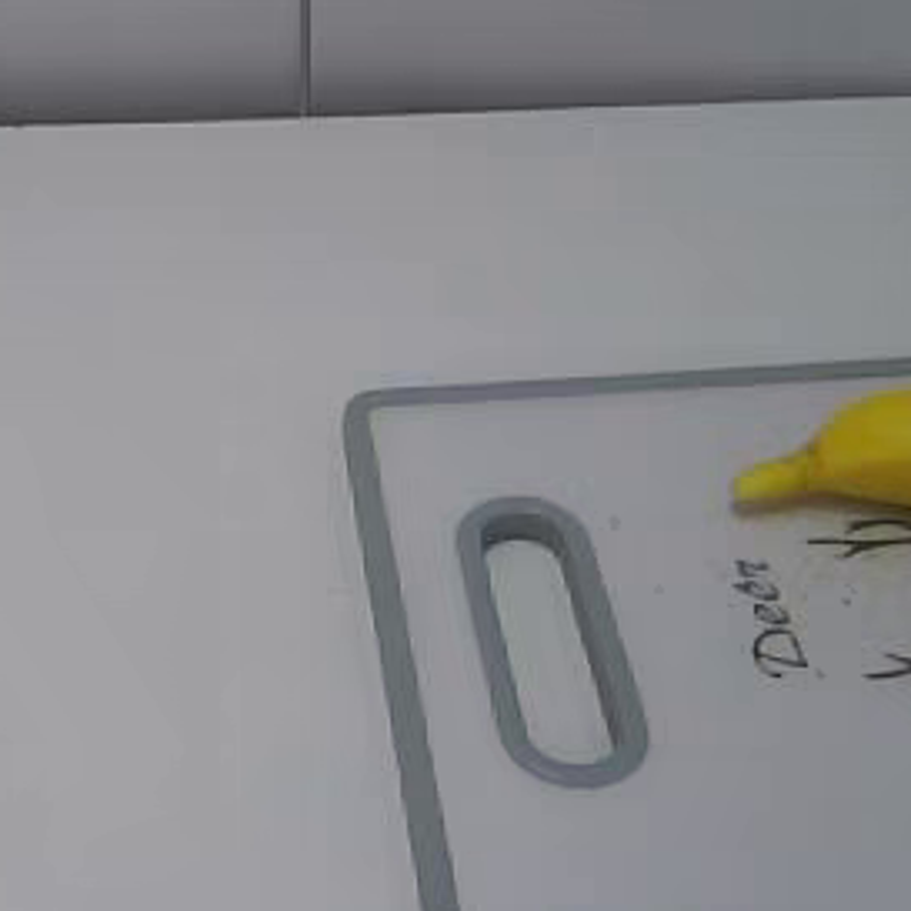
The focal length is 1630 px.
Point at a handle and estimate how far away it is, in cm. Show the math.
Position in the image: (498, 522)
Edge pixels: (484, 663), (614, 622)
Size in the image = sqrt((614 - 484)^2 + (663 - 622)^2) = 136 px
Actual size: about 4.0 cm
Distance from the camera = focal length * actual size / size in the image = 1630 * 4.0 / 136 = 47.9 cm
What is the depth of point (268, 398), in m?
0.554
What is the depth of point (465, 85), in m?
0.698
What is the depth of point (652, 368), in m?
0.559
